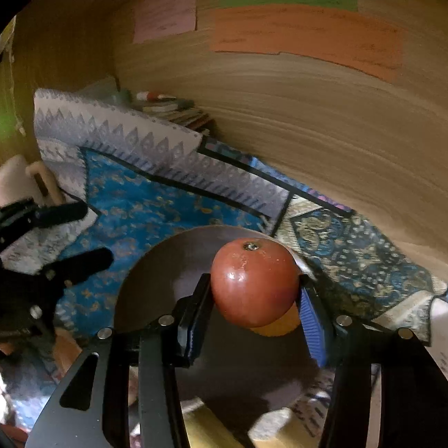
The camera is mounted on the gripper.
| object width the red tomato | 4cm |
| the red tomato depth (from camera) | 9cm |
